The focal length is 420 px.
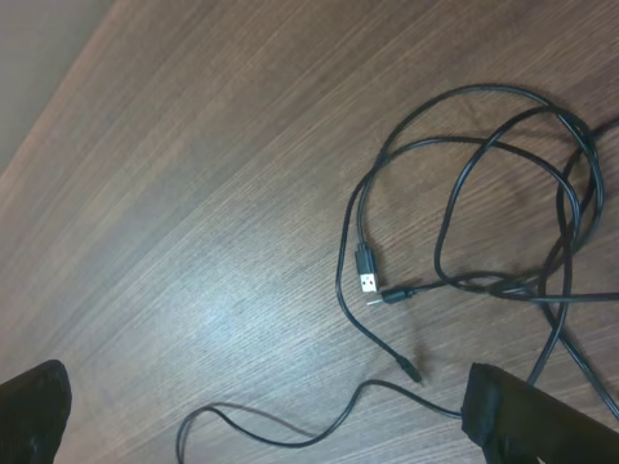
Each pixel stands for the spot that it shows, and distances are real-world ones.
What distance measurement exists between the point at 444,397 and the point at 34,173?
0.496 metres

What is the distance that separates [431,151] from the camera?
10.95 inches

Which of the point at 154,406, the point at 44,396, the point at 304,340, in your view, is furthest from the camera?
the point at 154,406

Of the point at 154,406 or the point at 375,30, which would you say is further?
the point at 154,406

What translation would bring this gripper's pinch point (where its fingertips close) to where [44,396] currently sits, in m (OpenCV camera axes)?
(-0.045, -0.002, -0.015)

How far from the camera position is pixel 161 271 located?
1.280 ft

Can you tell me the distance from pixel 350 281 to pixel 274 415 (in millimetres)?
134

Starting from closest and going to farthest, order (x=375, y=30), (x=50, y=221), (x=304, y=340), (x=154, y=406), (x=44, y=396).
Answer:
(x=44, y=396) → (x=375, y=30) → (x=304, y=340) → (x=154, y=406) → (x=50, y=221)

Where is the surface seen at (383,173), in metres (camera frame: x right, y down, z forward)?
(0.050, -0.040, 0.293)

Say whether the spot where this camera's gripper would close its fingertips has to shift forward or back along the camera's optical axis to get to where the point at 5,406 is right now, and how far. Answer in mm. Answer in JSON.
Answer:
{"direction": "back", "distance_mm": 27}

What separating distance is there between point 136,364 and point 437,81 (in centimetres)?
37.4

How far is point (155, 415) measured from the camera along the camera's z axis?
404 mm

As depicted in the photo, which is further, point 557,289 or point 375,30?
point 375,30

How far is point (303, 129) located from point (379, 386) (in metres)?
0.195

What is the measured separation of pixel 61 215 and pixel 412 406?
41.4 centimetres

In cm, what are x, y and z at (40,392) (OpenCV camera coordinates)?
(-5.3, 3.2, 7.8)

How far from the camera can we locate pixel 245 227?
34.5 centimetres

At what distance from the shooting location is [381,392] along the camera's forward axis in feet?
0.991

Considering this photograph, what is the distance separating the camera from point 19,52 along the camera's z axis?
403 mm

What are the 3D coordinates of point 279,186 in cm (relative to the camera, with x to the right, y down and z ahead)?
(-2.4, -3.6, 32.9)

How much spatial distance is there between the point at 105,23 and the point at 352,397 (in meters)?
0.423

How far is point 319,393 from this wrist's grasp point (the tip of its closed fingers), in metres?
0.246

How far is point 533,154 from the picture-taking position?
0.254 m

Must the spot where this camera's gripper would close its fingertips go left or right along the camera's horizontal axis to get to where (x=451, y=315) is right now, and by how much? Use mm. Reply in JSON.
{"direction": "right", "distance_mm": 100}

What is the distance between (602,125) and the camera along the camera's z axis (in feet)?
0.783

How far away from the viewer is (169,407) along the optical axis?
1.297ft

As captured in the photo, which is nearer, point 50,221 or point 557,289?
point 557,289
